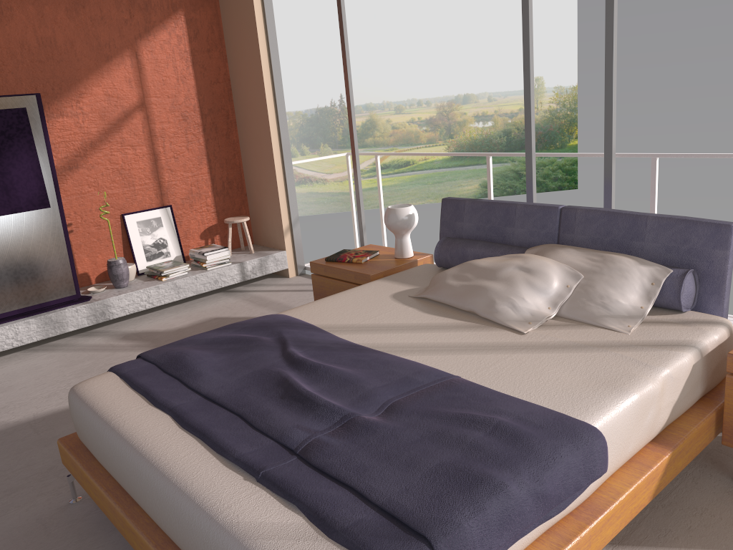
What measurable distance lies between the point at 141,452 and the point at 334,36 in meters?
21.2

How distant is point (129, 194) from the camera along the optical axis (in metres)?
5.57

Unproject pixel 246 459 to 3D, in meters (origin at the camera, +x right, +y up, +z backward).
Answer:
(-0.36, -0.55, -1.91)

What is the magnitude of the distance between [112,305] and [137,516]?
318 centimetres

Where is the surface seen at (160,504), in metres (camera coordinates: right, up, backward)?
(-0.63, -0.70, -1.94)

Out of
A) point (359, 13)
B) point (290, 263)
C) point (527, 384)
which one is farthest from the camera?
point (359, 13)

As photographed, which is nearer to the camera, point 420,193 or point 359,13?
point 359,13

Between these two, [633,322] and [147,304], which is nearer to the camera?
[633,322]

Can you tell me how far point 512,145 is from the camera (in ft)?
74.2

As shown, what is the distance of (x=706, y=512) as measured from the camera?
2372 mm

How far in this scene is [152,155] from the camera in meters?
5.65

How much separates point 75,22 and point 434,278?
3803 millimetres

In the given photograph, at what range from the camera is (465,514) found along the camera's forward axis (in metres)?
1.58

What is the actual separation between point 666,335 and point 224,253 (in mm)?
4008

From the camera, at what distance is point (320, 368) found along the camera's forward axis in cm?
243

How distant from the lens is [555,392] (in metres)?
2.18

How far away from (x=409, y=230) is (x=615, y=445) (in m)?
2.26

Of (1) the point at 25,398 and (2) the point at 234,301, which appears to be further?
(2) the point at 234,301

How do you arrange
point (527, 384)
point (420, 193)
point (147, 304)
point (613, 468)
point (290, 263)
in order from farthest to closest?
point (420, 193) → point (290, 263) → point (147, 304) → point (527, 384) → point (613, 468)

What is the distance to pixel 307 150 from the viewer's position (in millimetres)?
22428

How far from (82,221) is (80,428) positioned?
3.25 meters

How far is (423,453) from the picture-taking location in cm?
183

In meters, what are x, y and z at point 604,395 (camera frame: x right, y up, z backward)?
(0.80, -0.41, -2.13)
